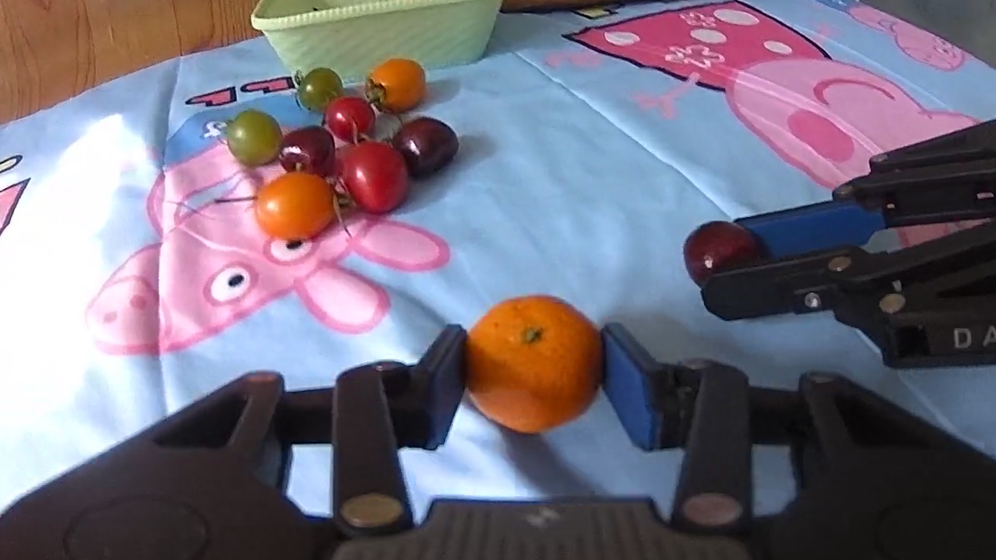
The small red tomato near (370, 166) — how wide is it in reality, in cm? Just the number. 2.8
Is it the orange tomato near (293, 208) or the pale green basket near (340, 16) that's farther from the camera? pale green basket
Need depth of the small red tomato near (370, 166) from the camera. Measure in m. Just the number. 0.233
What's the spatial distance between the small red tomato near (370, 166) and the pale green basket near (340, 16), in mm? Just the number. 132
